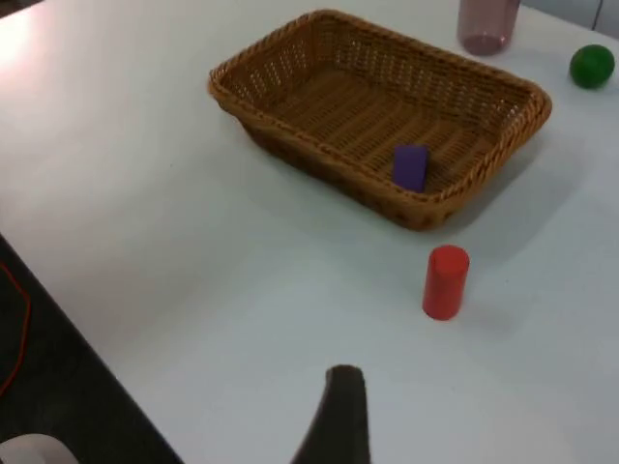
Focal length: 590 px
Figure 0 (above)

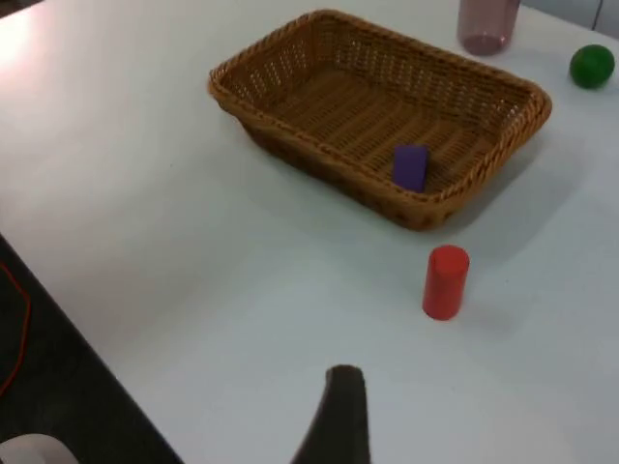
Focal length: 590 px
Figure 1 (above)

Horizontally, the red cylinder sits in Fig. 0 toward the right.
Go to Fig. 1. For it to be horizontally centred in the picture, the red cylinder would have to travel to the left.
